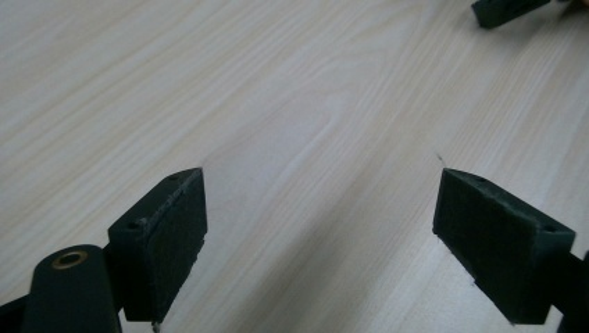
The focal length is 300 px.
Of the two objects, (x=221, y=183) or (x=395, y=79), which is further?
(x=395, y=79)

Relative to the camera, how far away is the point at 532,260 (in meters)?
0.064

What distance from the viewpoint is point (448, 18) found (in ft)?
0.735

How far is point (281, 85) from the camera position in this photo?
0.645ft

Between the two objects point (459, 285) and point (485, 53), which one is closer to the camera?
point (459, 285)

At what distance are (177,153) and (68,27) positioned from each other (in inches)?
5.52

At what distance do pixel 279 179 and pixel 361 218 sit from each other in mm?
49

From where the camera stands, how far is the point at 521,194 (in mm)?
168

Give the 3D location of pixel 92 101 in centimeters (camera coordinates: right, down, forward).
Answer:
(-12.9, -4.1, 19.0)

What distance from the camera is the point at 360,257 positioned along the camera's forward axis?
15.3 cm

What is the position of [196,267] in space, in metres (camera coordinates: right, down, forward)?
(-0.049, 0.050, 0.151)

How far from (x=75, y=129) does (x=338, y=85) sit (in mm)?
165

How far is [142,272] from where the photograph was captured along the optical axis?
0.065m

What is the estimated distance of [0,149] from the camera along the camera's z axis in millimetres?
177

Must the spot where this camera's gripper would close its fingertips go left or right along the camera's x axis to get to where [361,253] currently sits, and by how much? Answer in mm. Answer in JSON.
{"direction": "right", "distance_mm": 25}

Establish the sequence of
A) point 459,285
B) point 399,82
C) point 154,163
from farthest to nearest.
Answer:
1. point 399,82
2. point 154,163
3. point 459,285

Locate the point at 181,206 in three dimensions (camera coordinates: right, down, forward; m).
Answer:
(-0.030, 0.010, 0.080)

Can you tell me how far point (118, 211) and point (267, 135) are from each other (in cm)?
9.2

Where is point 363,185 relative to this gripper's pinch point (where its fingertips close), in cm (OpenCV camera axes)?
(2.9, 0.3, 5.5)

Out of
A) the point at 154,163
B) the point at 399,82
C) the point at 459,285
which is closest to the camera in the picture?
the point at 459,285

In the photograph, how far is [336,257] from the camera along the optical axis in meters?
0.153

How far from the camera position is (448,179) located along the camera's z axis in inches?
3.55

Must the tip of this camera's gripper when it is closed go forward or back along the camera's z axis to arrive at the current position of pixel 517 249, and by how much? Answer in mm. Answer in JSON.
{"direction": "back", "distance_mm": 46}

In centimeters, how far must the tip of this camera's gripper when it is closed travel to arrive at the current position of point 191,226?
4.9

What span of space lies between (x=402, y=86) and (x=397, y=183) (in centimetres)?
6.9

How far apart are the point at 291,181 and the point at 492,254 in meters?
0.109

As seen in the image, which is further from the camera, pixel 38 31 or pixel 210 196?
pixel 38 31
